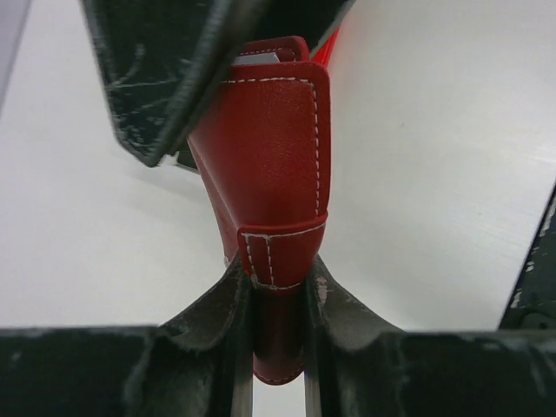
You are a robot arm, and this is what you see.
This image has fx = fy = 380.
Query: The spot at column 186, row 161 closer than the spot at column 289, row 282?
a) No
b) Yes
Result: a) No
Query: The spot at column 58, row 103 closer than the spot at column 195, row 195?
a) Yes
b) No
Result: b) No
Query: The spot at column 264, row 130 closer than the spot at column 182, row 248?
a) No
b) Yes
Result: b) Yes
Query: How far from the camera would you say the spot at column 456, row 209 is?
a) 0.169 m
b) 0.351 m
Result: b) 0.351 m
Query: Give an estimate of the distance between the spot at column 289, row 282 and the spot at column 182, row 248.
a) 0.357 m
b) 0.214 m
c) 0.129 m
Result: a) 0.357 m
